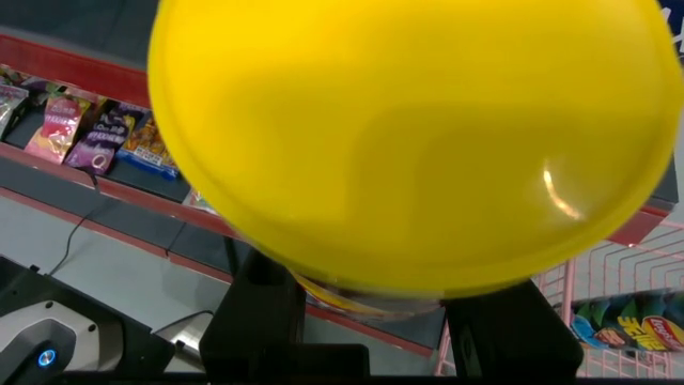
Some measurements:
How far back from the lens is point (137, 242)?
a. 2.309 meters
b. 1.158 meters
b.
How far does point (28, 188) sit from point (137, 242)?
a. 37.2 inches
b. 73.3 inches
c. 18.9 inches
c.
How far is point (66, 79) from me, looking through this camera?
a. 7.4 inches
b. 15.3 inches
b.
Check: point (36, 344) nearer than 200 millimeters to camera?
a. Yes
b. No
b.
